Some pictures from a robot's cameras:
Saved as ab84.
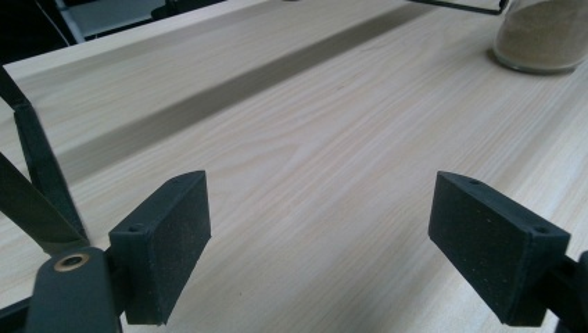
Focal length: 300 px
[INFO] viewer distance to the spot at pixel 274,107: 8.5 inches
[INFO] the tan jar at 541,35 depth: 8.3 inches
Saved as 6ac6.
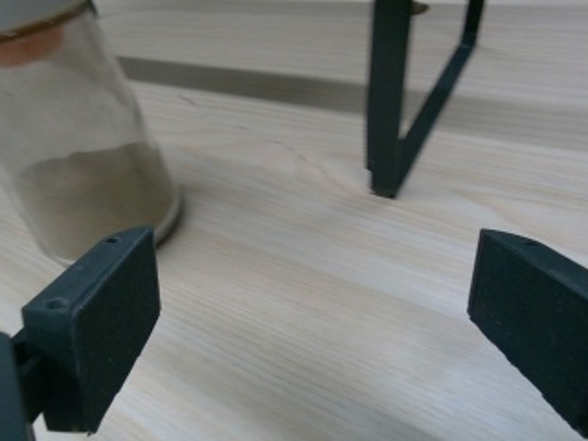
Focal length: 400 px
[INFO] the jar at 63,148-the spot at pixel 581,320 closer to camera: The spot at pixel 581,320
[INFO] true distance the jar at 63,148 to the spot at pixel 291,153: 2.9 inches
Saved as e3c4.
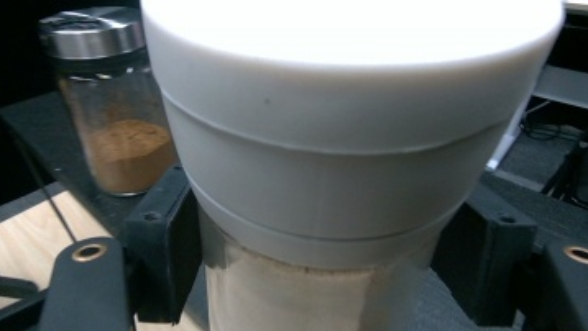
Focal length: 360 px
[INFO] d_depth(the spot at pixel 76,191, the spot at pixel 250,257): 7.1 inches
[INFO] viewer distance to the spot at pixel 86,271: 2.4 inches
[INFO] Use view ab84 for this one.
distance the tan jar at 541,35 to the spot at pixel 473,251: 8.5 inches
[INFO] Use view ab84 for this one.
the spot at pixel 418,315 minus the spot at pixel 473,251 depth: 1.2 inches
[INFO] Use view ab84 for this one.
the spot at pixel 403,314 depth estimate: 4.3 inches
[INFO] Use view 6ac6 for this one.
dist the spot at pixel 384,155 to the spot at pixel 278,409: 2.6 inches
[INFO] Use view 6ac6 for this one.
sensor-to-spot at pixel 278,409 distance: 3.0 inches
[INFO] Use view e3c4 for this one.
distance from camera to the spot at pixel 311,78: 1.6 inches
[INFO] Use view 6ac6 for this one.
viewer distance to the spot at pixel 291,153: 5.5 inches
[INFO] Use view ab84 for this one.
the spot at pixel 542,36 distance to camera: 8.3 inches
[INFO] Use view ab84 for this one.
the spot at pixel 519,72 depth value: 9.0 inches
